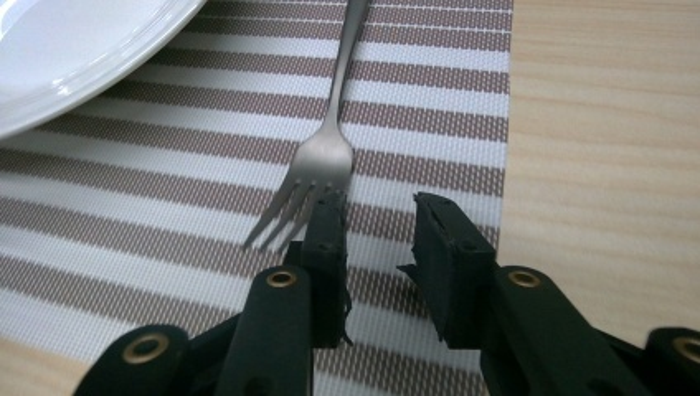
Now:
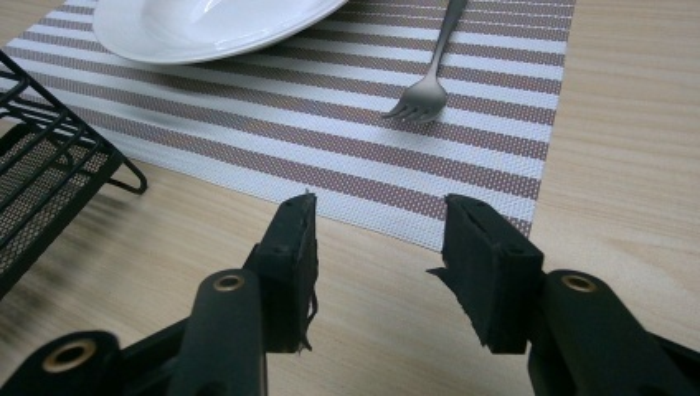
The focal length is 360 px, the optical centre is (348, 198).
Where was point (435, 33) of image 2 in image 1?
[332, 47]
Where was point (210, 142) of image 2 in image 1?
[19, 263]
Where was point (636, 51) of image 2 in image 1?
[597, 63]
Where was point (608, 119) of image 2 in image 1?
[572, 179]
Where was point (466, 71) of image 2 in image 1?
[379, 110]
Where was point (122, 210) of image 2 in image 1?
out of view
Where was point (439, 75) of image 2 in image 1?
[343, 118]
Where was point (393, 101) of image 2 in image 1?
[282, 169]
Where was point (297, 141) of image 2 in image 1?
[149, 250]
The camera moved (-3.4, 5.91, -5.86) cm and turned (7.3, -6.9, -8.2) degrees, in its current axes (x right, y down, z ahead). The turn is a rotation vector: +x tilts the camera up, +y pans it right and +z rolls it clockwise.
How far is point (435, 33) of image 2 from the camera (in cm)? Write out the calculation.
Match in image 1: (332, 47)
Lens distortion: small
With the camera's turn undone = (332, 47) rotated by (-7.3, 6.9, 8.2) degrees = (393, 100)
Disparity in y = 100 - 33 = 67 px
Pixels from centre = 100 - 198 = -98 px
Depth = (focal length * move down - pixels from centre * move ahead) / disparity = (360 * 5.91 - (-98) * (-5.86)) / 67 = (2127.6 - 574.28) / 67 = 1553.32 / 67 = 23.2 cm
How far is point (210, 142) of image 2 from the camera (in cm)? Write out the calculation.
Match in image 1: (19, 263)
Lens distortion: small
With the camera's turn undone = (19, 263) rotated by (-7.3, 6.9, 8.2) degrees = (77, 261)
Disparity in x = 77 - 210 = -133 px
Pixels from centre = 77 - 348 = -271 px
Depth = (focal length * move right - pixels from centre * move ahead) / disparity = (360 * (-3.4) - (-271) * (-5.86)) / (-133) = (-1224 - 1588.06) / (-133) = -2812.06 / (-133) = 21.1 cm
